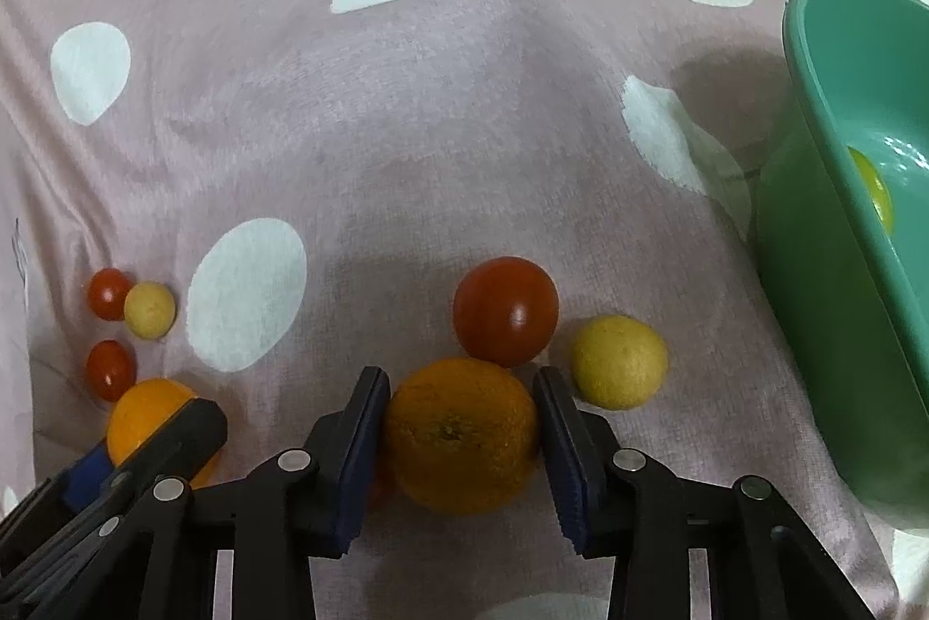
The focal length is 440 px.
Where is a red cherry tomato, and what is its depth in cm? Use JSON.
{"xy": [506, 305], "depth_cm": 11.4}
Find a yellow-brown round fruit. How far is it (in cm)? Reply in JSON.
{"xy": [458, 427], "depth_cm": 9.5}
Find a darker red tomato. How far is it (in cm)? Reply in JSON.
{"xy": [108, 289], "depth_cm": 16.6}
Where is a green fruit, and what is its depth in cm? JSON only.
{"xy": [620, 360], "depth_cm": 10.4}
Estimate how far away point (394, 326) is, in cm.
14.7
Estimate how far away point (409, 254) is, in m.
0.16
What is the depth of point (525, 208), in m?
0.15
